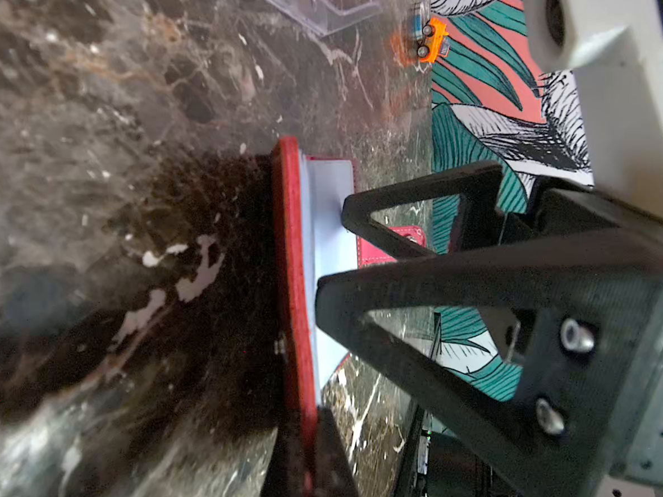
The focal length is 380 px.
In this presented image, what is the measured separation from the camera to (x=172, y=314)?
9.8 cm

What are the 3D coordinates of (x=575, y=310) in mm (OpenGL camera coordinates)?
(54, -12, -89)

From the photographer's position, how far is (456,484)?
42.8cm

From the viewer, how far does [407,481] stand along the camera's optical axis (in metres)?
0.389

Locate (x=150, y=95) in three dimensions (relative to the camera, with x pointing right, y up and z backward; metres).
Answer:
(-0.044, 0.035, -0.087)

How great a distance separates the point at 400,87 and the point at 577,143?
1.292ft

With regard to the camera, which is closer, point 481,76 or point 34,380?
point 34,380

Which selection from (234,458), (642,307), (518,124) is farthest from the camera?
(518,124)

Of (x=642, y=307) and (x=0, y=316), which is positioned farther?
(x=642, y=307)

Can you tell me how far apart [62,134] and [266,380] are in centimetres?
10.4

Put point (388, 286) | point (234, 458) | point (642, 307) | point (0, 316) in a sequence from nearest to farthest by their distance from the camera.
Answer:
point (0, 316) < point (642, 307) < point (388, 286) < point (234, 458)

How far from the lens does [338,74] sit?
206 millimetres

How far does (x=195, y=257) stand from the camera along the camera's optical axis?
10.4 centimetres

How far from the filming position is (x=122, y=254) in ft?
0.272

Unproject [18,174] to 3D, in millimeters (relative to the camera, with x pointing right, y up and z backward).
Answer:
(-55, 12, -62)

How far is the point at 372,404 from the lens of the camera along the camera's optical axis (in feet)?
0.968

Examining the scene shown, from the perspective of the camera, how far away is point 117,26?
7.7cm

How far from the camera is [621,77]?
11.4cm

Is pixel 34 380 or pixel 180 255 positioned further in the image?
pixel 180 255

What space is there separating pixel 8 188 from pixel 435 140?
0.683 metres

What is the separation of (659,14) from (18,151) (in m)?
0.156

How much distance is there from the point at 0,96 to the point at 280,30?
10.9cm

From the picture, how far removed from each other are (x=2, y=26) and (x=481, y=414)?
5.16 inches
